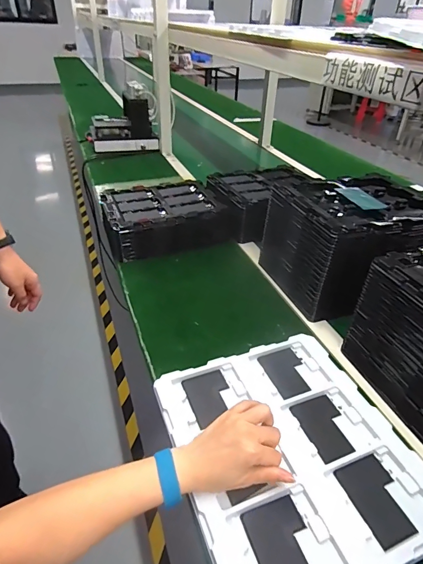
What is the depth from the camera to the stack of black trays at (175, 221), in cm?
92.3
